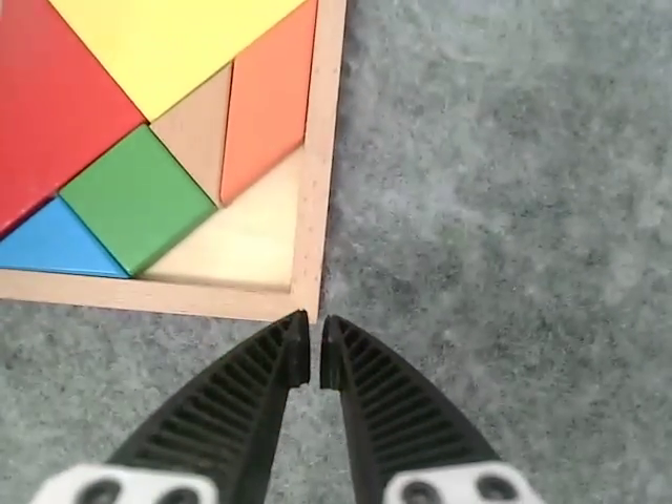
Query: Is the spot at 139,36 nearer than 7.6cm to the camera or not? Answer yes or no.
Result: No
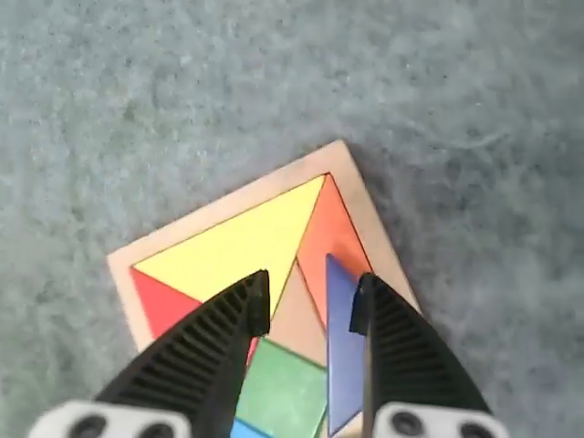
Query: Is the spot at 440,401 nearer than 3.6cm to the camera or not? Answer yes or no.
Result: No
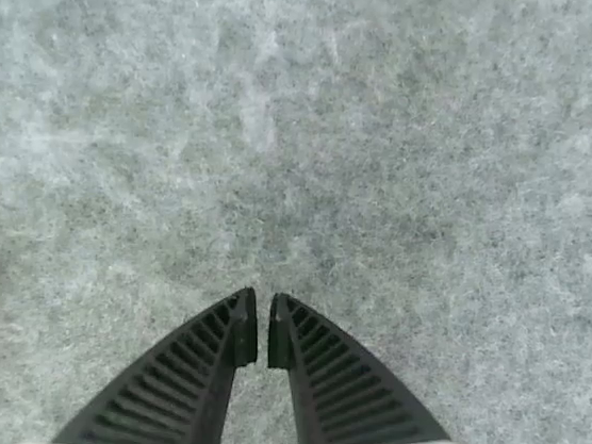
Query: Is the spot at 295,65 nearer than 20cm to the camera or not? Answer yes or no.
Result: Yes
